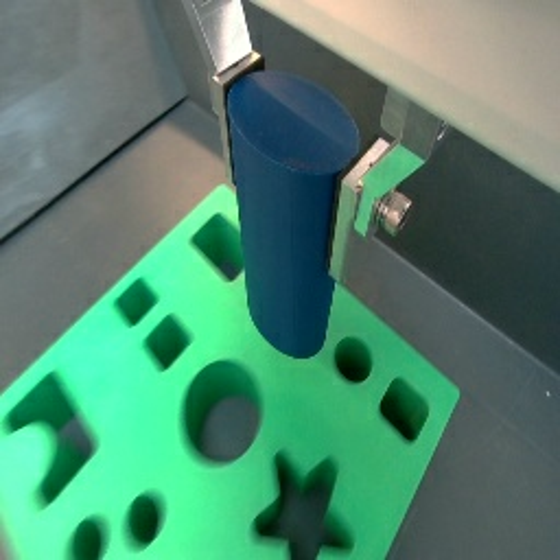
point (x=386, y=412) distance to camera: 25.5 cm
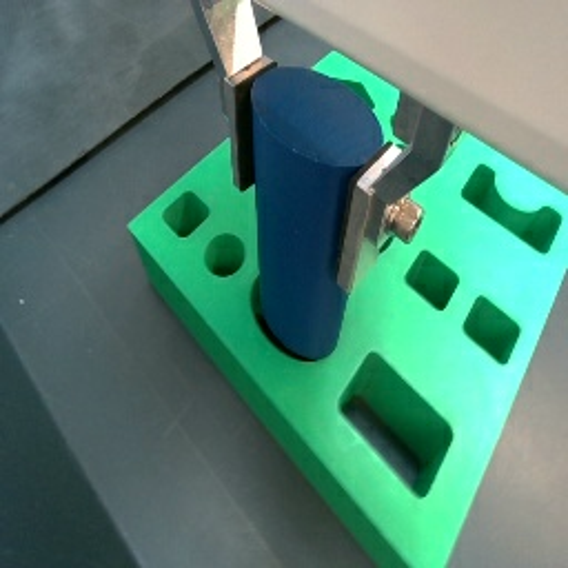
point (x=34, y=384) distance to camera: 23.6 cm
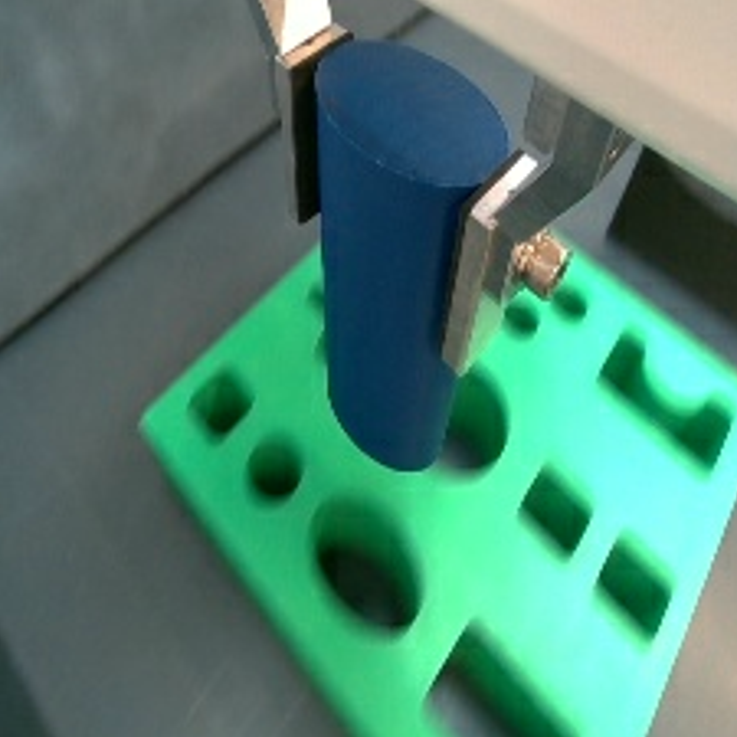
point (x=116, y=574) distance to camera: 26.2 cm
